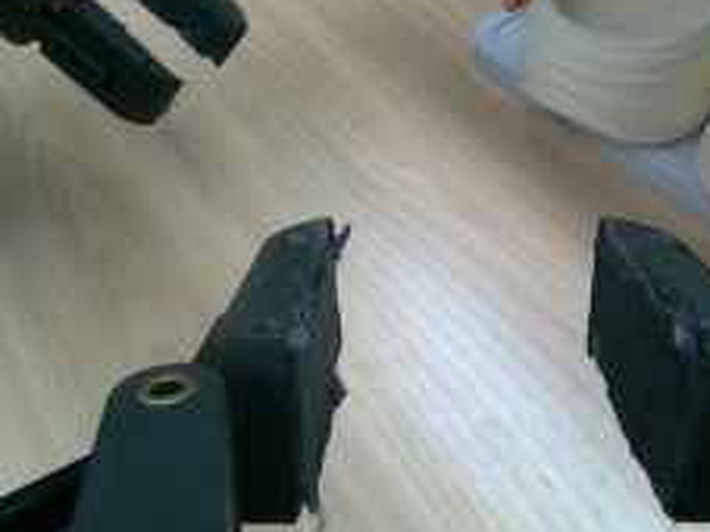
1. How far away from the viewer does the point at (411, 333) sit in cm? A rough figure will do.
roughly 26 cm
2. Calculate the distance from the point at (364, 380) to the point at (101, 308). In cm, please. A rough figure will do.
roughly 12 cm
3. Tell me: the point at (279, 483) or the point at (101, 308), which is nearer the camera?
the point at (279, 483)
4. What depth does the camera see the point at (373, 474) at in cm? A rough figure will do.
roughly 23 cm
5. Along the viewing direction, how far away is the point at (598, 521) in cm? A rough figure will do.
roughly 21 cm
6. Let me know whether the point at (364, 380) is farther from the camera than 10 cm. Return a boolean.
true
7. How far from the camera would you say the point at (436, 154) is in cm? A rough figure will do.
roughly 30 cm
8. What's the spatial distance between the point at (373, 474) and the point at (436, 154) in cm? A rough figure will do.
roughly 14 cm
